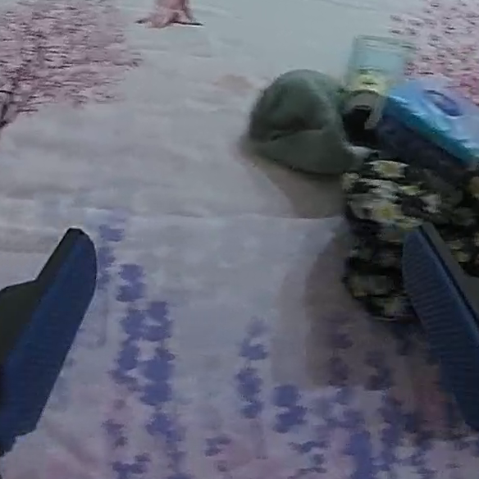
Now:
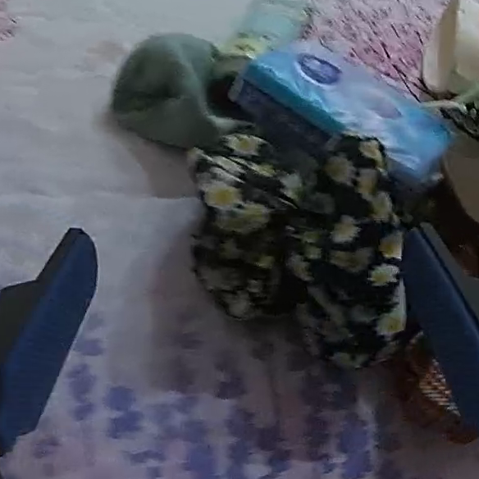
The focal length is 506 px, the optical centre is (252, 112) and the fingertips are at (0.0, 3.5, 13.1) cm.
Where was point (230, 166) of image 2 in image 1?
[385, 187]
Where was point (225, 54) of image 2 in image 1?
[351, 89]
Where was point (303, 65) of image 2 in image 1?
[430, 99]
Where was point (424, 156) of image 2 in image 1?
out of view
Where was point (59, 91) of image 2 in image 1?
[192, 121]
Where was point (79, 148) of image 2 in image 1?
[221, 174]
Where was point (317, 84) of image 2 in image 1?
[445, 115]
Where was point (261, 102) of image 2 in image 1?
[397, 131]
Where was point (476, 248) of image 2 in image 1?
out of view
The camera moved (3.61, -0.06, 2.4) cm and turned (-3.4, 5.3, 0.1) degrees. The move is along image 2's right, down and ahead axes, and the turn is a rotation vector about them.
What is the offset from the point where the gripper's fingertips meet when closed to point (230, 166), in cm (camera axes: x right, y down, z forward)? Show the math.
Same point in image 1: (385, 187)
Lens distortion: small
With the camera's turn undone = (385, 187) rotated by (3.4, -5.3, -0.1) degrees = (335, 155)
Shift in x = 335 - 230 = 105 px
Pixels from centre = 335 - 252 = 83 px
Depth = (focal length · move right - pixels from centre · move ahead) / shift = (506 · 3.61 - 83 · 2.4) / 105 = (1826.66 - 199.2) / 105 = 1627.46 / 105 = 15.5 cm
Right of the camera = (x - centre x) · depth / focal length = (230 - 252) · 15.5 / 506 = -0.7 cm
Down from the camera = (y - centre y) · depth / focal length = (166 - 112) · 15.5 / 506 = 1.7 cm
From the fingertips = (right, down, depth) - fingertips = (-0.7, 1.7, 15.5) - (0.0, 3.5, 13.1) = (-0.7, -1.8, 2.4) cm
Between the fingers? no
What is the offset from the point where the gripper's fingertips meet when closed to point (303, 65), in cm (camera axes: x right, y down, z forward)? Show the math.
Same point in image 1: (430, 99)
Lens distortion: too large to triangulate
Estimated depth ≈ 18.7 cm
Right of the camera = (x - centre x) · depth / focal length = (303 - 252) · 18.7 / 506 = 1.9 cm
Down from the camera = (y - centre y) · depth / focal length = (65 - 112) · 18.7 / 506 = -1.7 cm
From the fingertips = (right, down, depth) - fingertips = (1.9, -1.7, 18.7) - (0.0, 3.5, 13.1) = (1.9, -5.2, 5.6) cm
Between the fingers? no
